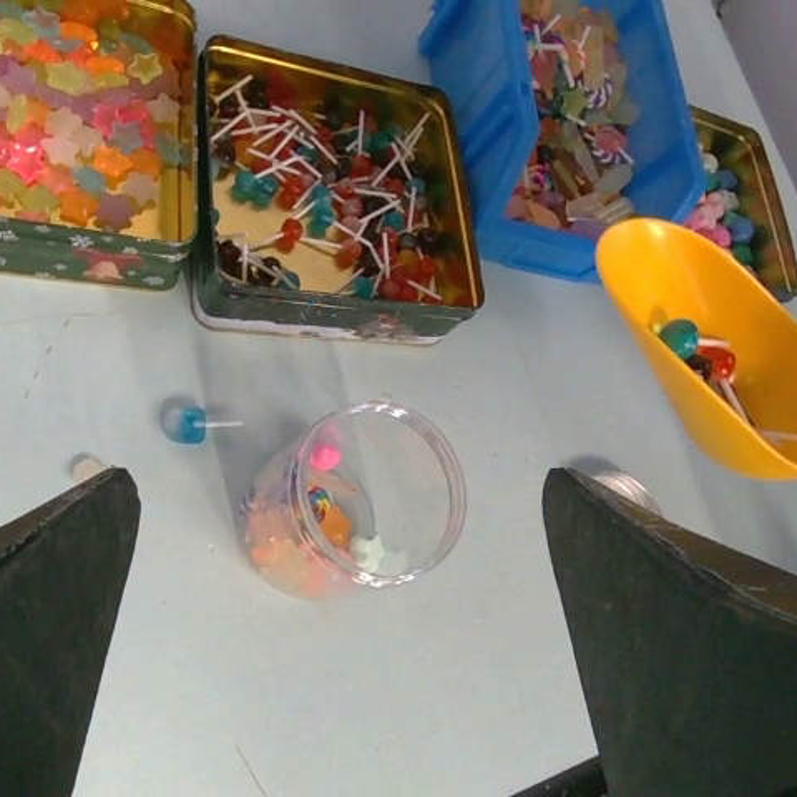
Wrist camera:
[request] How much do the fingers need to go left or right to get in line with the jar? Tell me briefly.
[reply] Roughly 10mm right for the jar.
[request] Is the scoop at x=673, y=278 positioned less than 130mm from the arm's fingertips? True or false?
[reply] False.
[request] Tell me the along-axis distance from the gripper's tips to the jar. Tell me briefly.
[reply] Close to 137mm.
